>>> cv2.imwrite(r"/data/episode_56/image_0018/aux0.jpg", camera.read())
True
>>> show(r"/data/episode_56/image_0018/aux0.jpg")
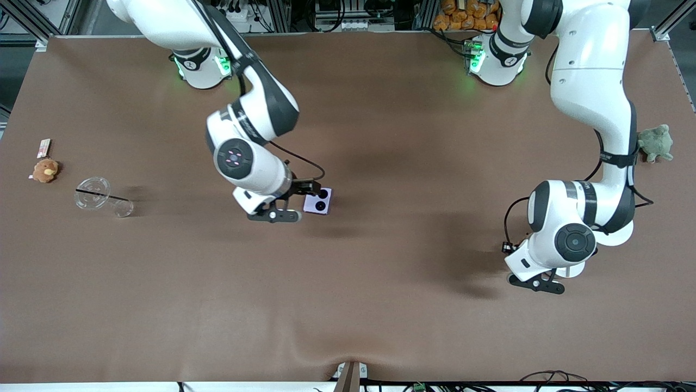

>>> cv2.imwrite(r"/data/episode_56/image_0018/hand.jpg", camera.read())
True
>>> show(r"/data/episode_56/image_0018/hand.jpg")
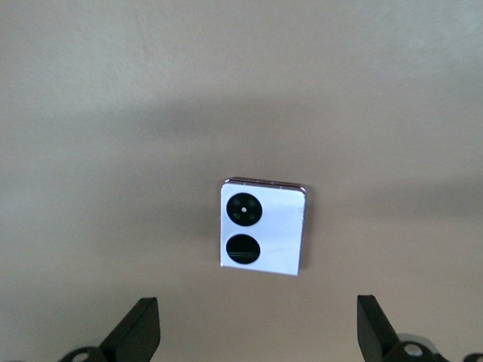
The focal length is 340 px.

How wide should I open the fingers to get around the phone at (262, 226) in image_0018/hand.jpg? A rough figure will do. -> It's about 7 centimeters across.
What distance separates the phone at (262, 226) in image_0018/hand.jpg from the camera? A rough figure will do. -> Looks like 29 centimeters.
